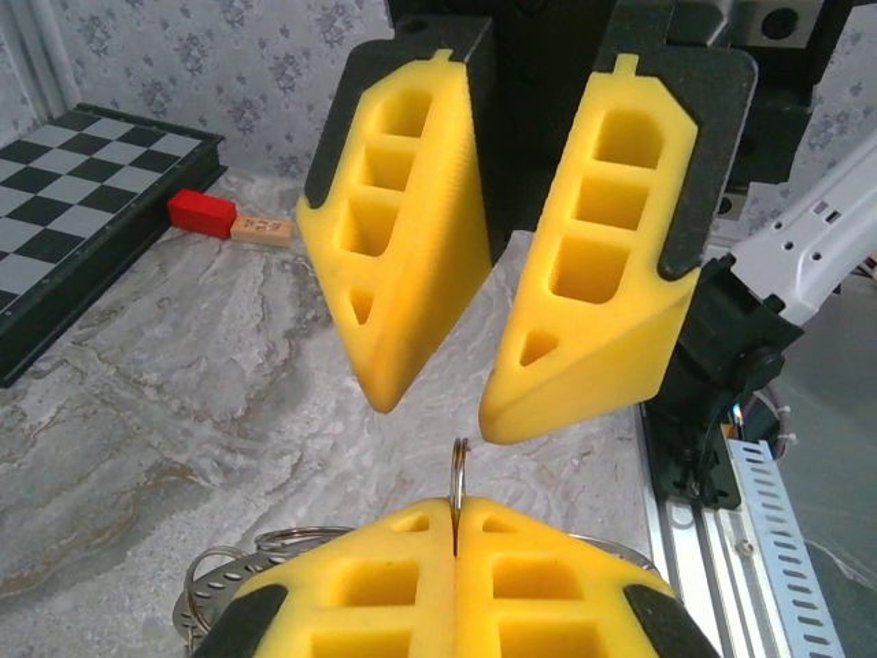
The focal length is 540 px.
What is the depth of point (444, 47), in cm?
10.4
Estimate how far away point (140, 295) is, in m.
0.491
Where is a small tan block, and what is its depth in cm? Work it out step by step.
Pixel: (262, 229)
Edge pixels: (232, 226), (292, 234)
Size in pixels = sqrt((292 - 232)**2 + (234 - 226)**2) = 61 px
True size ~ 6.2 cm
Depth = focal length * true size / size in pixels = 540 * 6.2 / 61 = 54.9 cm
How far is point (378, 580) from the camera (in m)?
0.071
